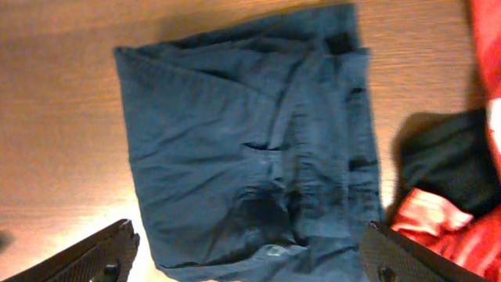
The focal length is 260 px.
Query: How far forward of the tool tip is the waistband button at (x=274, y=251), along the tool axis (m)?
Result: Roughly 0.093m.
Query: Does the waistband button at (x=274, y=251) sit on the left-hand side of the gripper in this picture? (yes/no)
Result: No.
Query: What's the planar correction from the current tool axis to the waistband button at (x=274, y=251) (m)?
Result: Right 0.023m, then down 0.112m.
